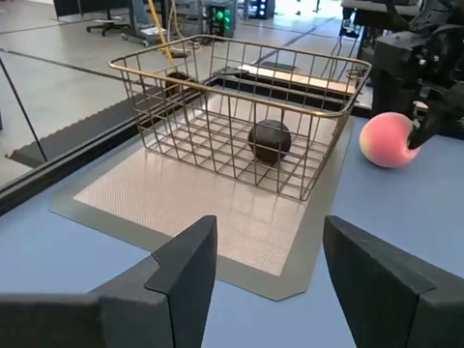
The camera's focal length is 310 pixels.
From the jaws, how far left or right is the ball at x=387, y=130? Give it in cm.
Right: 18.5 centimetres.
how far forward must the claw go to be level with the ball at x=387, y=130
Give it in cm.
31.7 centimetres.
